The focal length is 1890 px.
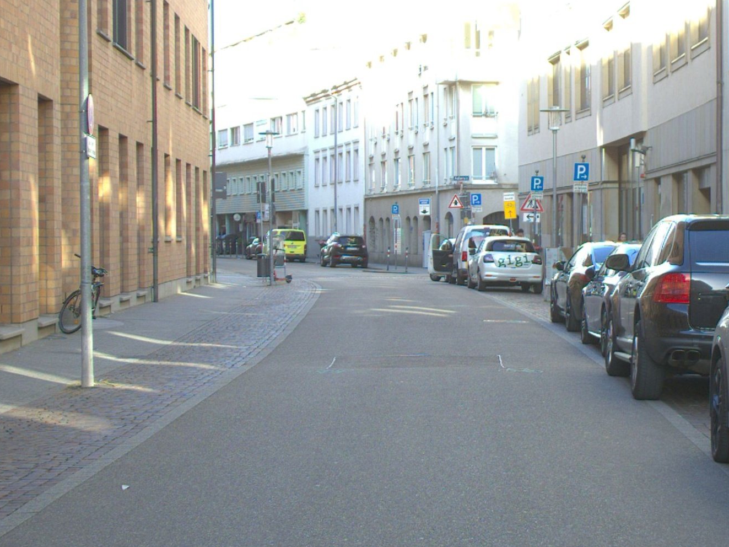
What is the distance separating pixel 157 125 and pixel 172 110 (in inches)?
73.4

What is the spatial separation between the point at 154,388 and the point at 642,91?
3069 cm

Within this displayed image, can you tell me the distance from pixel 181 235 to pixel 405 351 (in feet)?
75.4

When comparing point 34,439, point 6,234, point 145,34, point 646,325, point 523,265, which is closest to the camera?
point 34,439

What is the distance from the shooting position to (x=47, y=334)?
25.7m

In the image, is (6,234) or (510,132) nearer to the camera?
(6,234)

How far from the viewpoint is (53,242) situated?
26.3 meters

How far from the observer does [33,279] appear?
25190 mm

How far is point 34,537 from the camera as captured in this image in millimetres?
9631

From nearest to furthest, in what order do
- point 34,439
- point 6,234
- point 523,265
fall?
1. point 34,439
2. point 6,234
3. point 523,265

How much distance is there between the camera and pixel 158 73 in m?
41.1

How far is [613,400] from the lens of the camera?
1655 cm

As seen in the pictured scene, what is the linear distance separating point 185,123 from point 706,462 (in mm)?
35848

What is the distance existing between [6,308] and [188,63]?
2522 cm

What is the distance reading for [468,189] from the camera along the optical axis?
68145 millimetres

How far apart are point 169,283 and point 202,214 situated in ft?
28.1

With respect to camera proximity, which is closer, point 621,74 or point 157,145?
point 157,145

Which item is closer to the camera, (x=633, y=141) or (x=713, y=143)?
(x=713, y=143)

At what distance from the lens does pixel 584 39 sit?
5792cm

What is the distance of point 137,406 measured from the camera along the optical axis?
16.4m

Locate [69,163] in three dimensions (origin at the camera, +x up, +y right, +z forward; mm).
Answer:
(1622, -4382, 28129)

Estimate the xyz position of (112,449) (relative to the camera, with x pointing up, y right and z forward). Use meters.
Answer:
(-1.22, -1.76, 13.27)

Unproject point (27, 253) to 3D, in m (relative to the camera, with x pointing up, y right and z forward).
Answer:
(0.25, -4.47, 25.17)
